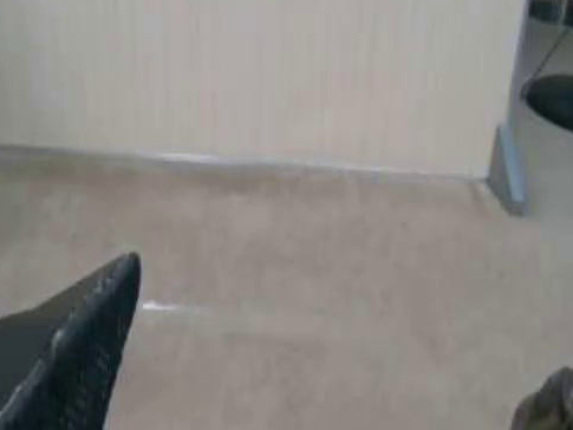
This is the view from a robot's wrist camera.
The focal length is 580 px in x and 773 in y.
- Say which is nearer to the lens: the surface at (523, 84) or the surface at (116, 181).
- the surface at (116, 181)
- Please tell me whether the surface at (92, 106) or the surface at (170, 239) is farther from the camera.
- the surface at (92, 106)
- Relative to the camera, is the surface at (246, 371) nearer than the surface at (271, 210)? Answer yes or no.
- yes
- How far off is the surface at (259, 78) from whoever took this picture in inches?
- 46.9 inches
